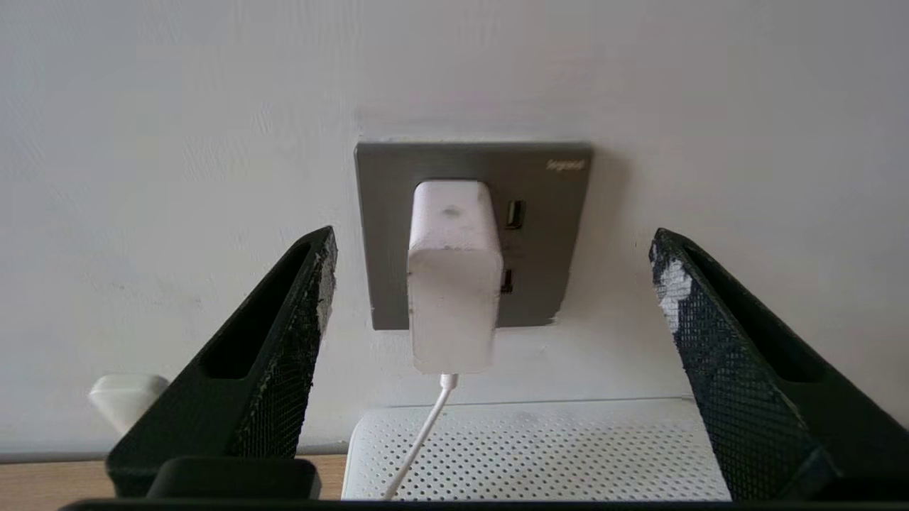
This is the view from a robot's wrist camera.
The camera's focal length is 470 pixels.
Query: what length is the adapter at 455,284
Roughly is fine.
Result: 3 inches
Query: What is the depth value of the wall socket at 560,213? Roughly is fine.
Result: 7 inches
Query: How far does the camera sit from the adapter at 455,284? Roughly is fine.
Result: 5 inches
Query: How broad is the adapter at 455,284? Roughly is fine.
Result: 1 inch
